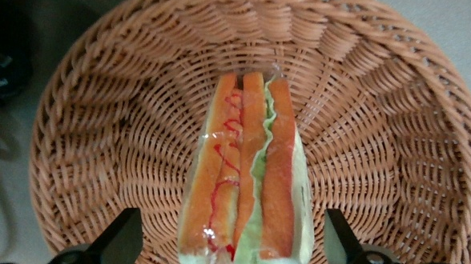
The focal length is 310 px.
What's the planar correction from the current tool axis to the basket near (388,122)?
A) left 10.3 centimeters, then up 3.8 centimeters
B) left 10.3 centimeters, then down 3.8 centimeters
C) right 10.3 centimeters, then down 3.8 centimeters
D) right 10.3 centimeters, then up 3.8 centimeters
D)

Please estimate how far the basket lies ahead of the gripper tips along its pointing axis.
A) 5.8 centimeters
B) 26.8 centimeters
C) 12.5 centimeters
A)

